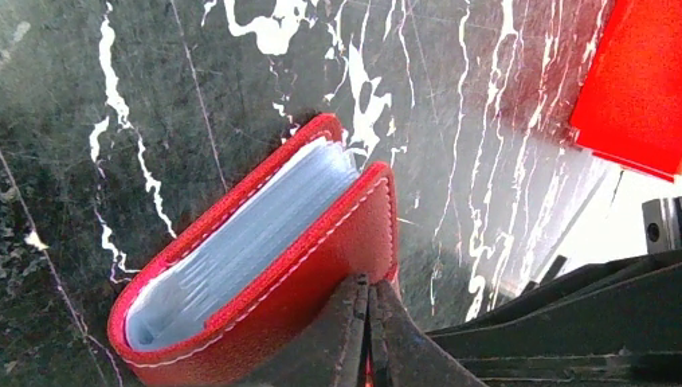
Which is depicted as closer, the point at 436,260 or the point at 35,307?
the point at 35,307

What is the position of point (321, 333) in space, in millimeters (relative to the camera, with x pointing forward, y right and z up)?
(101, -3, -25)

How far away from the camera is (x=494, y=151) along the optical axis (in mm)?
282

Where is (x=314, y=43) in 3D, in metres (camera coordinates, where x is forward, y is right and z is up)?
(0.142, -0.006, 0.036)

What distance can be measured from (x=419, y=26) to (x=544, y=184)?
25.5 centimetres

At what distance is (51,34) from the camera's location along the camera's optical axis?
91 millimetres

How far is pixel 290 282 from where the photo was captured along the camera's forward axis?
0.392 feet

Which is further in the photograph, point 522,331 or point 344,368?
point 522,331

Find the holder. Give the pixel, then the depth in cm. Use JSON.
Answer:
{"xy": [258, 266], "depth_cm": 12.6}

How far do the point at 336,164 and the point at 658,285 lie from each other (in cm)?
7.8

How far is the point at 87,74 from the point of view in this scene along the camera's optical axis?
9.7 cm

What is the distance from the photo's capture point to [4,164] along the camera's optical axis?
92 millimetres

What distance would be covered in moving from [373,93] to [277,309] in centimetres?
7.8

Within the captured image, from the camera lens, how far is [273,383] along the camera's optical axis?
8.0 cm

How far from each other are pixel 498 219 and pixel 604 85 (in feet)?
0.435

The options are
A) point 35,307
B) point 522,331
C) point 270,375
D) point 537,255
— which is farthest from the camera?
point 537,255

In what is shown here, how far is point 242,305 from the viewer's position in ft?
0.368

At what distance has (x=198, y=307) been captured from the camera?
0.397ft
